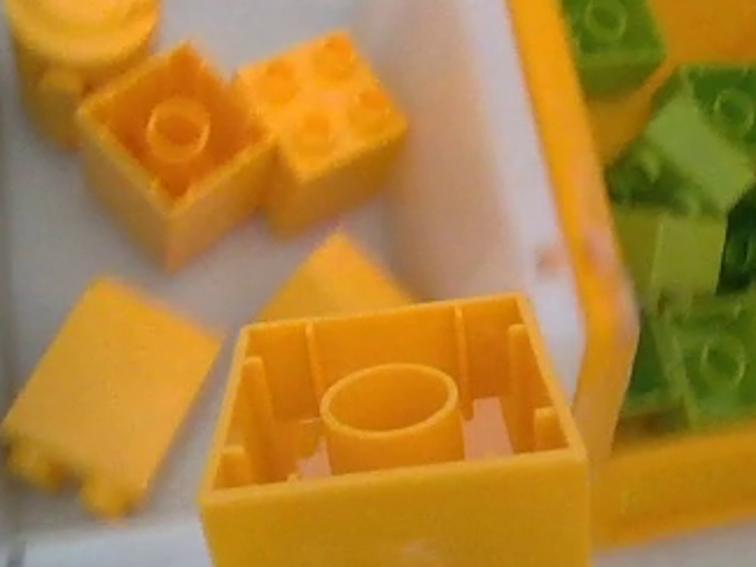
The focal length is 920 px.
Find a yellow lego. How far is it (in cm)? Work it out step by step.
Pixel: (108, 397)
Endpoints: (57, 489), (153, 305)
Apparent size = sqrt((153 - 57)^2 + (489 - 305)^2) = 208 px
True size ≈ 4.3 cm
Distance from the camera = focal length * true size / apparent size = 920 * 4.3 / 208 = 19.0 cm
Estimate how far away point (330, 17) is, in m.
0.270
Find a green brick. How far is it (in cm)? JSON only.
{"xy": [605, 8], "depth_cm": 27.3}
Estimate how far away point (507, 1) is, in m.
0.195
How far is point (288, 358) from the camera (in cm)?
9.8
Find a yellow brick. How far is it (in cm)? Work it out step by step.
Pixel: (337, 124)
Endpoints: (287, 53), (352, 205)
Apparent size = sqrt((352 - 287)^2 + (205 - 53)^2) = 165 px
True size ≈ 4.2 cm
Distance from the camera = focal length * true size / apparent size = 920 * 4.2 / 165 = 23.4 cm
